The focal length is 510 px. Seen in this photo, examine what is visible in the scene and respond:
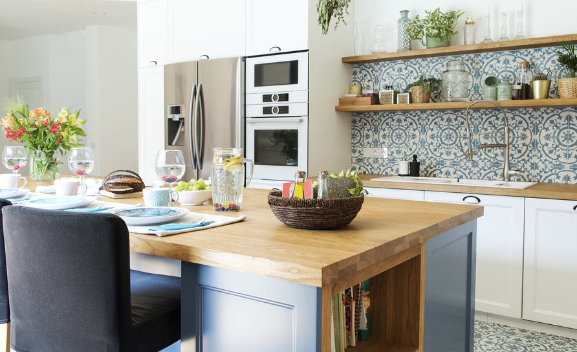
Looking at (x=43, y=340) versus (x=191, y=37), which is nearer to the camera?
(x=43, y=340)

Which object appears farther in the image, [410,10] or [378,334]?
[410,10]

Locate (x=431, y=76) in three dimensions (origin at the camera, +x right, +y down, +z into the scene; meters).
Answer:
(1.05, -0.73, 3.76)

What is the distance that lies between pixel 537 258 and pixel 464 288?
1.11m

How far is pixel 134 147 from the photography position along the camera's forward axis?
7.53m

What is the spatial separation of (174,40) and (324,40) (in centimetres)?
140

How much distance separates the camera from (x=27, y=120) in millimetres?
2672

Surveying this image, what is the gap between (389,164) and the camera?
3.99 m

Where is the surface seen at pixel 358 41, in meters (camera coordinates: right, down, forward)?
(0.55, -1.06, 4.05)

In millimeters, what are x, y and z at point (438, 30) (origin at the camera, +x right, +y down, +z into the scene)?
(1036, -1004, 3537)

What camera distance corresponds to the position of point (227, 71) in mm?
3974

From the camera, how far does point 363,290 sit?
169cm

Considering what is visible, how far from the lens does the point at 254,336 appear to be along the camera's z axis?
48.3 inches

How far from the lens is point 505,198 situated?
291 centimetres

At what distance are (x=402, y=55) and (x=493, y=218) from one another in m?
1.38

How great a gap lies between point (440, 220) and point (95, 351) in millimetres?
1091

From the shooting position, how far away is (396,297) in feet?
5.39

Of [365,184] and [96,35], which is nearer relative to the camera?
[365,184]

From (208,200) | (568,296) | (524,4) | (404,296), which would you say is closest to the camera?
(404,296)

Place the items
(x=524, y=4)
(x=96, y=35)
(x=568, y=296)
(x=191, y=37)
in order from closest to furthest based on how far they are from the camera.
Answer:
(x=568, y=296), (x=524, y=4), (x=191, y=37), (x=96, y=35)

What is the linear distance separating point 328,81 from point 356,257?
2.82m

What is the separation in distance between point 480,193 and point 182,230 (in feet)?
6.92

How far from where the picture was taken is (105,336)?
48.7 inches
